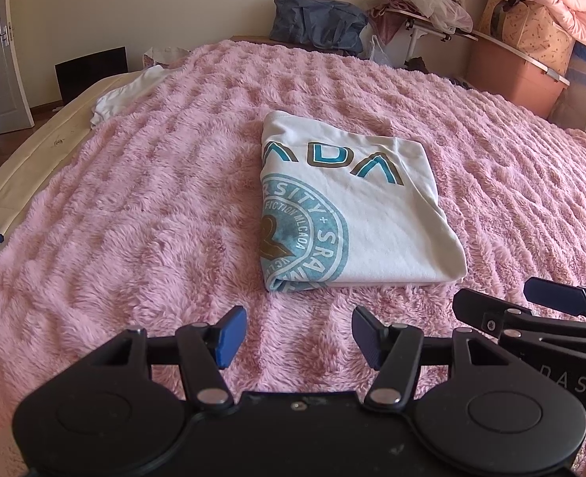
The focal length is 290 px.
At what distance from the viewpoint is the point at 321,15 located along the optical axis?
1.252 meters

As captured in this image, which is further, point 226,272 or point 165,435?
point 226,272

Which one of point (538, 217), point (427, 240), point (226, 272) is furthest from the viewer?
point (538, 217)

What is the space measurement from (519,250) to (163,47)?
209.3cm

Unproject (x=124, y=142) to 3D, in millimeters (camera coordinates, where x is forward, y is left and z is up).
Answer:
(423, 288, 164)

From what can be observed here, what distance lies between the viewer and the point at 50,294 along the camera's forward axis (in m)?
0.234

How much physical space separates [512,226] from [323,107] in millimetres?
420

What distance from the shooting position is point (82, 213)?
1.052ft

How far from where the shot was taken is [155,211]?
32.9 cm

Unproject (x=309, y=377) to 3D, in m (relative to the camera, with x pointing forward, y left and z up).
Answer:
(0.229, -0.014, -0.118)

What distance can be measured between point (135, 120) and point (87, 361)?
1.712ft

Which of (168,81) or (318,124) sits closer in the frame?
(318,124)

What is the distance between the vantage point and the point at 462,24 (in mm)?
1050

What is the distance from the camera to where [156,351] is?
82 millimetres

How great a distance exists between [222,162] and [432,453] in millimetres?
409

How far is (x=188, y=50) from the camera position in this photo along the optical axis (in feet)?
5.036

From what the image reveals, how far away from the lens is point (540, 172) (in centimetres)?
51.8

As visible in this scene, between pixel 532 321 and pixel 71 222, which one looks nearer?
pixel 532 321

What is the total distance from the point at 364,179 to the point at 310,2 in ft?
4.701

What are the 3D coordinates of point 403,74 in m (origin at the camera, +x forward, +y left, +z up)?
(0.848, -0.376, 0.567)

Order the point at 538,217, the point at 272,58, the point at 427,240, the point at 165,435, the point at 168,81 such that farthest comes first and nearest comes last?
the point at 272,58
the point at 168,81
the point at 538,217
the point at 427,240
the point at 165,435

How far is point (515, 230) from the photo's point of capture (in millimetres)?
373

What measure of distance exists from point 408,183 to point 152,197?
350 millimetres
